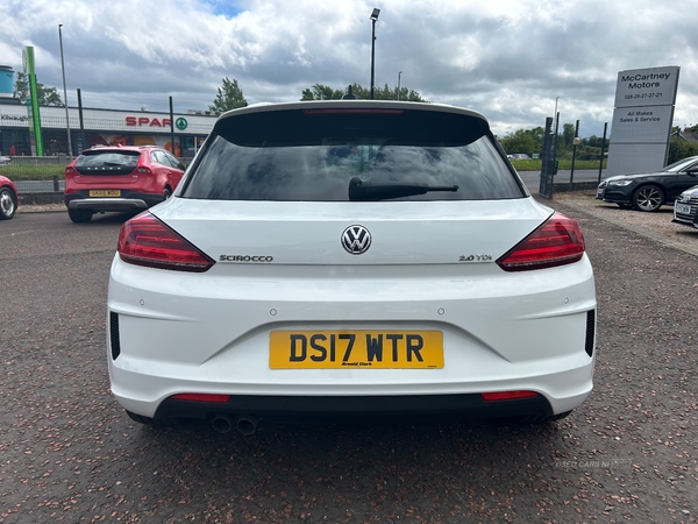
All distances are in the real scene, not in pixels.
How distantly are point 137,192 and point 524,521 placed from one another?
394 inches

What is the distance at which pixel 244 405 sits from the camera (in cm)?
204

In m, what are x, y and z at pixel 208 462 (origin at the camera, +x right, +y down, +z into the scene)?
(-0.61, 0.87, 2.46)

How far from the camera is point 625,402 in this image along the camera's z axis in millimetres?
3117

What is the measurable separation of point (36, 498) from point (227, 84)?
185ft

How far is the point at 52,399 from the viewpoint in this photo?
122 inches

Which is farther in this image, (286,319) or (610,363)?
(610,363)

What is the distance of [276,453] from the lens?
2.54 m

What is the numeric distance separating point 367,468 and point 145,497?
893 mm

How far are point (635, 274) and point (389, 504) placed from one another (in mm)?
5579

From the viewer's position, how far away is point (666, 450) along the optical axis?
8.53 feet

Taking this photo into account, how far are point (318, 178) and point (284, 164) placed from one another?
6.6 inches

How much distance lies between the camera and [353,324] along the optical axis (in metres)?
2.04

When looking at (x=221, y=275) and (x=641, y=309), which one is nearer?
(x=221, y=275)

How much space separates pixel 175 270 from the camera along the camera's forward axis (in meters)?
2.13

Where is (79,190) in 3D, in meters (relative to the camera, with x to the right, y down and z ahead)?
(-5.10, -1.35, 10.75)

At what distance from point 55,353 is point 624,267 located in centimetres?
636

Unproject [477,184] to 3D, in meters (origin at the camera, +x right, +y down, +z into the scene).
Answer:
(0.53, -0.32, 2.33)

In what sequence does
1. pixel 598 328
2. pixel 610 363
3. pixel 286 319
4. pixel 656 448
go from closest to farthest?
pixel 286 319
pixel 656 448
pixel 610 363
pixel 598 328

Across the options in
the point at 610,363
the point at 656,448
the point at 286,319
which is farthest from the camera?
the point at 610,363

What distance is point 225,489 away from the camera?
2266 millimetres

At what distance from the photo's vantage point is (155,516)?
210 centimetres

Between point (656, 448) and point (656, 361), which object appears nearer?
point (656, 448)
